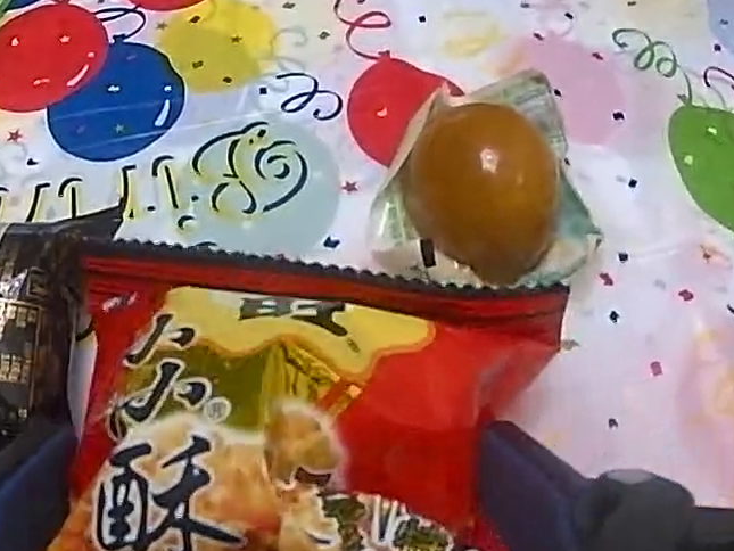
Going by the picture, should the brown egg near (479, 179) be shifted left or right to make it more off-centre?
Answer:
right
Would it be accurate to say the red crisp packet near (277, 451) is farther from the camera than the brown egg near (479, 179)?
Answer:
no
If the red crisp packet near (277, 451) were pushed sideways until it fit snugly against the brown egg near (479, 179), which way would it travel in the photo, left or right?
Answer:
right
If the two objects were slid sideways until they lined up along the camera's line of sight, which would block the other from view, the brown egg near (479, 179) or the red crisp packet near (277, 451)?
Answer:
the red crisp packet
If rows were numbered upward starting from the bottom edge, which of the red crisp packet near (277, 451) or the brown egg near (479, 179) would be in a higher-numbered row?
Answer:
the brown egg
